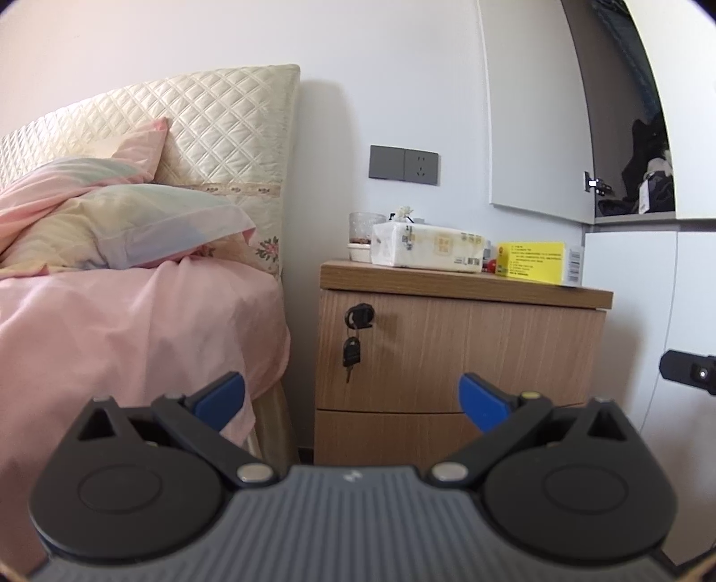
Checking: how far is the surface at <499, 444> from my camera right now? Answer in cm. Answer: Approximately 6.8 cm.
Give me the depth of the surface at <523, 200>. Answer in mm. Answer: Its depth is about 759 mm.
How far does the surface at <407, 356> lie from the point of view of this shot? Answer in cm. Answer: It's 36.8 cm away.
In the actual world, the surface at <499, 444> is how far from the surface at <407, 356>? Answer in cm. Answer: Roughly 30.2 cm in a straight line.
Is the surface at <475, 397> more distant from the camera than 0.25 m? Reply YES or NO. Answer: NO.
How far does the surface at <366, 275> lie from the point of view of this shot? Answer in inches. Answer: Its depth is about 13.6 in.
